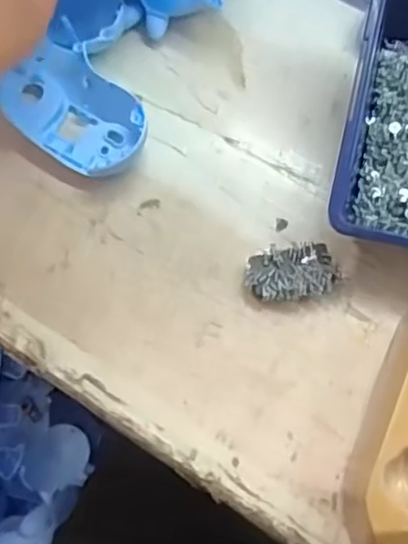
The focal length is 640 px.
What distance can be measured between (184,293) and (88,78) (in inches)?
6.46

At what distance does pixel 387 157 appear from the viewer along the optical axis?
40.4 centimetres

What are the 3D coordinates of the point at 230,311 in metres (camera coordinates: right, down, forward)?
(0.017, 0.024, 0.397)

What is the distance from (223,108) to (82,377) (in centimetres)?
20.6

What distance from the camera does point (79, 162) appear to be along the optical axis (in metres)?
0.416

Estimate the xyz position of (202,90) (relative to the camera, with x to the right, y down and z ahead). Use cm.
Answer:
(-0.1, -13.0, 44.9)

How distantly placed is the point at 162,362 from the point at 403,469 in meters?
0.149

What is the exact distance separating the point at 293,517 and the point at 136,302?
0.506 ft

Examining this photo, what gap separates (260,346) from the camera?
0.391 meters

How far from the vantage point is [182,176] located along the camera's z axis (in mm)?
431

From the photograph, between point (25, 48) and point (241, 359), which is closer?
point (25, 48)

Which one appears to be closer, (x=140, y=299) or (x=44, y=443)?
(x=140, y=299)

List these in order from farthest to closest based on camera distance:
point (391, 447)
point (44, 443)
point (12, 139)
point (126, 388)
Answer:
point (44, 443) → point (12, 139) → point (126, 388) → point (391, 447)

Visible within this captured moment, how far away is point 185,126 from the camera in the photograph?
44.1cm

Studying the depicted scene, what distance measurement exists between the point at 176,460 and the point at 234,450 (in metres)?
0.034

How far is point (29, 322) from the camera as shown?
0.402 metres

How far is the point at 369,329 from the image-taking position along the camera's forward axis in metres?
0.390

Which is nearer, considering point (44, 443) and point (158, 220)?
point (158, 220)

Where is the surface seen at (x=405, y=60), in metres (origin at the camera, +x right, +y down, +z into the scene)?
(0.132, -0.138, 0.403)

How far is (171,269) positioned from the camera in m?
0.408

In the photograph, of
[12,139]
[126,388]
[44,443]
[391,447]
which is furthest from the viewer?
[44,443]

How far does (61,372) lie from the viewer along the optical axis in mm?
391

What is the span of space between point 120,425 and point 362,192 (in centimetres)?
20.4
